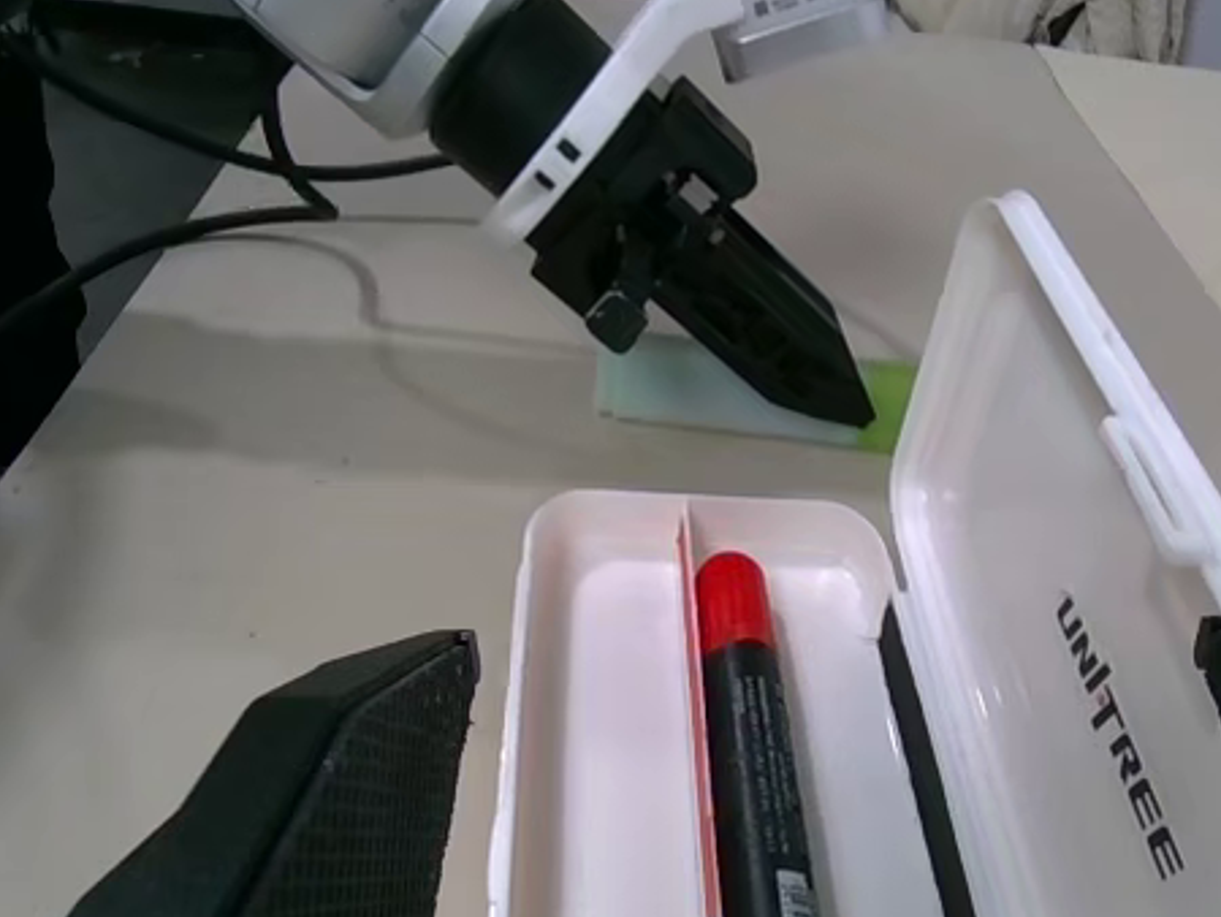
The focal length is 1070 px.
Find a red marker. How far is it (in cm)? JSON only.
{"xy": [763, 831], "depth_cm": 19.2}
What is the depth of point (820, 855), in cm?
21.2
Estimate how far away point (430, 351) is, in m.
0.32
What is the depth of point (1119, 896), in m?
0.16
